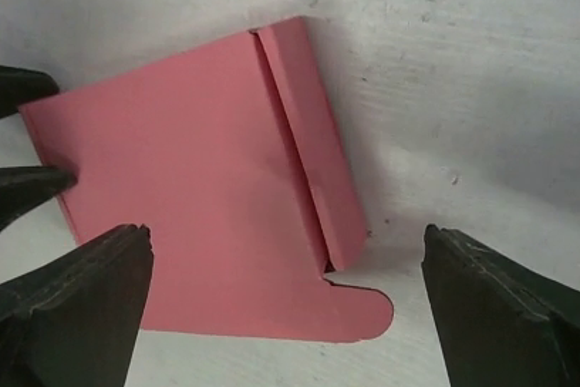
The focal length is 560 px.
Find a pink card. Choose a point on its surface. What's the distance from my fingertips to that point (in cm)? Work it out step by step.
Where the fingertips would meet: pixel (277, 212), depth ~ 14.9 cm
Pink card: pixel (211, 147), depth ~ 18.6 cm
Ahead = object depth - fingertip depth = 18.6 - 14.9 = 3.7 cm
Right of the fingertips ~ -2.3 cm
Down from the fingertips ~ -1.7 cm
Distance = sqrt(ahead**2 + right**2 + down**2) = sqrt(3.7**2 + (-2.3)**2 + (-1.7)**2) = 4.7 cm
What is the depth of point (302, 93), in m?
0.173
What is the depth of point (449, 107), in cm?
16.9
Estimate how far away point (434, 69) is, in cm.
16.7
